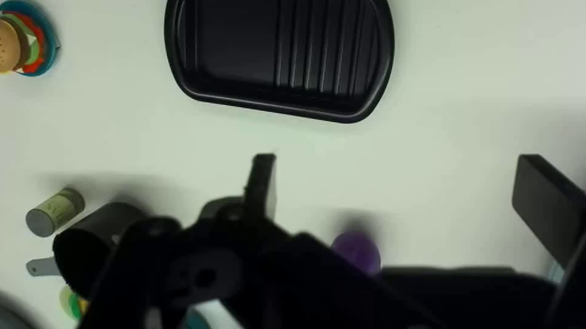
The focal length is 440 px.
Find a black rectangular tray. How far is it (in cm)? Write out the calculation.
Location: (279, 37)
Opposite edges: (164, 33), (392, 56)
Apparent size = √((392 - 164)² + (56 - 33)²) = 229 px
Actual size ≈ 25.5 cm
Distance = focal length · actual size / apparent size = 440 · 25.5 / 229 = 49.0 cm
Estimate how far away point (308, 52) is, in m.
0.49
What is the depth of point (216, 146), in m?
0.57
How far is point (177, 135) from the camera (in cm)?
57.4
